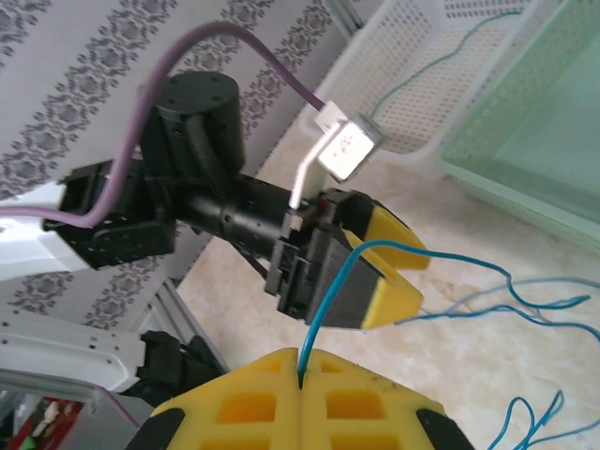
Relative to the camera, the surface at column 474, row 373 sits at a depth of 368 millimeters.
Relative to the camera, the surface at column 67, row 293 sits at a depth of 721 millimeters.
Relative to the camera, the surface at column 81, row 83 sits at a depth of 623 millimeters.
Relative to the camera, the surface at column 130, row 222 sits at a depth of 264 millimeters.
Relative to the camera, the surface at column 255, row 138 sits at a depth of 840 millimeters.
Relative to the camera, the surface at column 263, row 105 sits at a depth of 825 millimeters.
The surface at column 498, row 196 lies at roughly 357 millimeters from the camera.
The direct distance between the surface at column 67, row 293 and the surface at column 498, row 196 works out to 763 millimeters.
